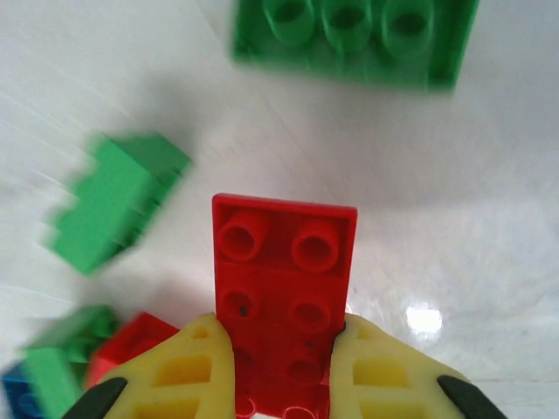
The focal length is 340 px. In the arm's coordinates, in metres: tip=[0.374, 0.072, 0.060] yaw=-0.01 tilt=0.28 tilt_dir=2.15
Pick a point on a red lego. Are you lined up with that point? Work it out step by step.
Red lego: pixel (284, 262)
Where the gripper would land: (280, 340)
Offset right in the picture ≈ 0.003 m
Offset up in the picture ≈ 0.026 m
Picture right, in the arm's axes = (cos(yaw), sin(yaw)) = (cos(-0.01), sin(-0.01)) = (1.000, -0.010)
Picture up, in the arm's axes = (-sin(yaw), cos(yaw)) = (0.010, 1.000)
Move = offset right * picture right + offset up * picture up = 0.003 * (1.000, -0.010) + 0.026 * (0.010, 1.000) = (0.003, 0.026) m
New position = tip + move = (0.374, 0.072) + (0.003, 0.026) = (0.377, 0.098) m
Length of the move = sqrt(0.003^2 + 0.026^2) = 0.026 m
Lined up (within 0.02 m)? 0.026 >= 0.02, so no
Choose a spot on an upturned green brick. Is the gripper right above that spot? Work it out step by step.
Upturned green brick: pixel (354, 35)
Where the gripper would land: (280, 340)
Offset right in the picture ≈ 0.018 m
Offset up in the picture ≈ 0.080 m
Picture right, in the arm's axes = (cos(yaw), sin(yaw)) = (cos(-0.01), sin(-0.01)) = (1.000, -0.010)
Picture up, in the arm's axes = (-sin(yaw), cos(yaw)) = (0.010, 1.000)
Move = offset right * picture right + offset up * picture up = 0.018 * (1.000, -0.010) + 0.080 * (0.010, 1.000) = (0.019, 0.080) m
New position = tip + move = (0.374, 0.072) + (0.019, 0.080) = (0.393, 0.152) m
Length of the move = sqrt(0.019^2 + 0.080^2) = 0.082 m
Lined up (within 0.02 m)? 0.082 >= 0.02, so no
